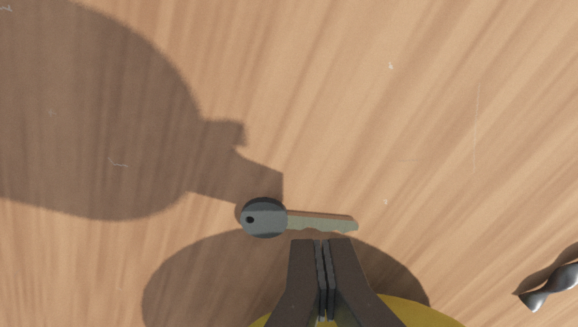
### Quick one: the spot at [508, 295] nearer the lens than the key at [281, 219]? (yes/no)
No.

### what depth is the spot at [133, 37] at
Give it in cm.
Around 9.7 cm.

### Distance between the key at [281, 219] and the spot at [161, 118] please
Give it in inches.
Around 2.5 in.

